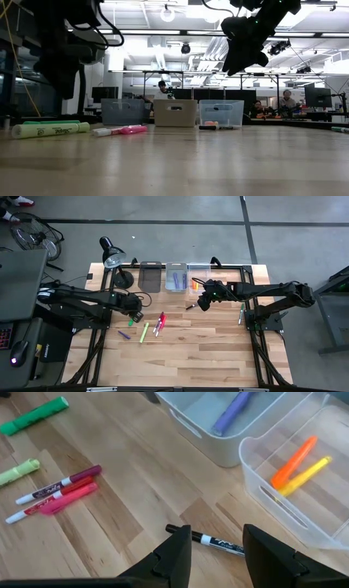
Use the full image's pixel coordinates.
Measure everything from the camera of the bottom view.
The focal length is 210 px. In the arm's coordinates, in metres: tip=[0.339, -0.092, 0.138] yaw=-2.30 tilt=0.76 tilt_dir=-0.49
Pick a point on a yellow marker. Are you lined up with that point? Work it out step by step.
Yellow marker: at (305, 475)
Where the gripper would land if lowered vertically: (236, 558)
Error right in the image ≈ 0.088 m
Error up in the image ≈ 0.093 m
Image right, in the arm's axes = (cos(yaw), sin(yaw)) = (cos(-2.30), sin(-2.30)) = (-0.666, -0.746)
Image up, in the arm's axes = (-sin(yaw), cos(yaw)) = (0.746, -0.666)
Move = error right * image right + error up * image up = 0.088 * (-0.666, -0.746) + 0.093 * (0.746, -0.666) = (0.011, -0.128) m
New position = tip + move = (0.339, -0.092) + (0.011, -0.128) = (0.350, -0.220) m
Distance to move = sqrt(0.011^2 + (-0.128)^2) = 0.128 m
Lined up (within 0.02 m)? 0.128 >= 0.02, so no
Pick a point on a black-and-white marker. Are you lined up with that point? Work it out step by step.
Black-and-white marker: at (211, 541)
Where the gripper would land if lowered vertically: (236, 558)
Error right in the image ≈ -0.027 m
Error up in the image ≈ 0.020 m
Image right, in the arm's axes = (cos(yaw), sin(yaw)) = (cos(-2.30), sin(-2.30)) = (-0.666, -0.746)
Image up, in the arm's axes = (-sin(yaw), cos(yaw)) = (0.746, -0.666)
Move = error right * image right + error up * image up = -0.027 * (-0.666, -0.746) + 0.020 * (0.746, -0.666) = (0.033, 0.007) m
New position = tip + move = (0.339, -0.092) + (0.033, 0.007) = (0.372, -0.085) m
Distance to move = sqrt(0.033^2 + 0.007^2) = 0.034 m
Lined up (within 0.02 m)? 0.034 >= 0.02, so no
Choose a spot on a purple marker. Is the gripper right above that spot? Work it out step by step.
Purple marker: at (238, 406)
Where the gripper would land if lowered vertically: (236, 558)
Error right in the image ≈ 0.016 m
Error up in the image ≈ 0.209 m
Image right, in the arm's axes = (cos(yaw), sin(yaw)) = (cos(-2.30), sin(-2.30)) = (-0.666, -0.746)
Image up, in the arm's axes = (-sin(yaw), cos(yaw)) = (0.746, -0.666)
Move = error right * image right + error up * image up = 0.016 * (-0.666, -0.746) + 0.209 * (0.746, -0.666) = (0.145, -0.151) m
New position = tip + move = (0.339, -0.092) + (0.145, -0.151) = (0.484, -0.243) m
Distance to move = sqrt(0.145^2 + (-0.151)^2) = 0.209 m
Lined up (within 0.02 m)? 0.209 >= 0.02, so no
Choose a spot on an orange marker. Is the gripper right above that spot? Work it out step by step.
Orange marker: at (294, 462)
Where the gripper would land if lowered vertically: (236, 558)
Error right in the image ≈ 0.079 m
Error up in the image ≈ 0.113 m
Image right, in the arm's axes = (cos(yaw), sin(yaw)) = (cos(-2.30), sin(-2.30)) = (-0.666, -0.746)
Image up, in the arm's axes = (-sin(yaw), cos(yaw)) = (0.746, -0.666)
Move = error right * image right + error up * image up = 0.079 * (-0.666, -0.746) + 0.113 * (0.746, -0.666) = (0.032, -0.134) m
New position = tip + move = (0.339, -0.092) + (0.032, -0.134) = (0.371, -0.226) m
Distance to move = sqrt(0.032^2 + (-0.134)^2) = 0.138 m
Lined up (within 0.02 m)? 0.138 >= 0.02, so no
